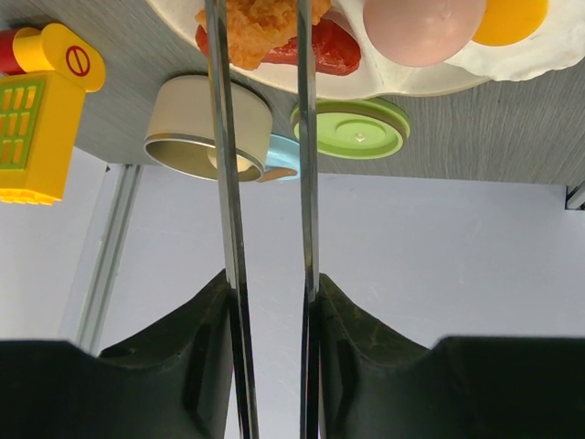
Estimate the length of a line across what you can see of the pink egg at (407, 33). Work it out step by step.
True size ≈ 4.2 cm
Edge pixels: (366, 33), (473, 33)
Size in the image = 473 - 366 = 107 px
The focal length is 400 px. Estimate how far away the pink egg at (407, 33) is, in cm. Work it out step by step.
Distance = focal length * true size / size in the image = 400 * 4.2 / 107 = 15.7 cm
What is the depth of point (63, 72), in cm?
31.0
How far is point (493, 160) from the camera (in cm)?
41.2
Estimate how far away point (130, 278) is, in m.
0.73
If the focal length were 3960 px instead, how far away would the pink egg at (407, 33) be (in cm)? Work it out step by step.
Distance = focal length * true size / size in the image = 3960 * 4.2 / 107 = 155.4 cm
